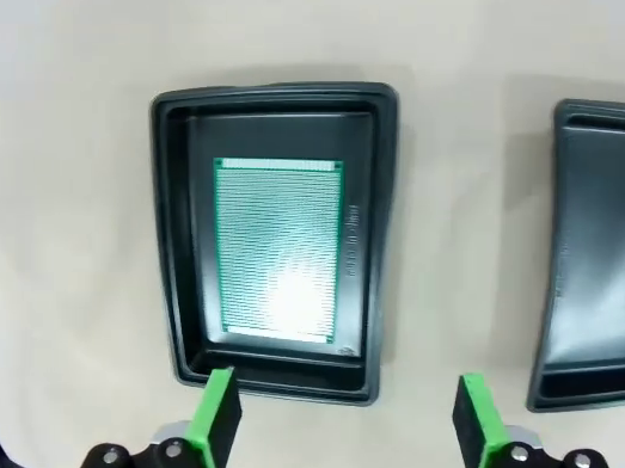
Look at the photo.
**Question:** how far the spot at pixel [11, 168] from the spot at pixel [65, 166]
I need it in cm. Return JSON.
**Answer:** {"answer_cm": 7.0}

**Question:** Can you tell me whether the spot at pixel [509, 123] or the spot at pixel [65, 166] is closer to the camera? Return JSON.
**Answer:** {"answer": "spot at pixel [509, 123]"}

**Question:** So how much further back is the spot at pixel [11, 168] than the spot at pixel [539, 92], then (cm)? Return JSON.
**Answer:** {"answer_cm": 8.6}

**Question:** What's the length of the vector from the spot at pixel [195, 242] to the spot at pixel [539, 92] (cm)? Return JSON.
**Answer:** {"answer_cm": 23.5}

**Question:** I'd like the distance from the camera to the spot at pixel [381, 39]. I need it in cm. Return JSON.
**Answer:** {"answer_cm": 22.7}

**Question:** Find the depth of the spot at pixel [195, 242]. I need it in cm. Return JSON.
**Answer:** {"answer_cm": 27.8}

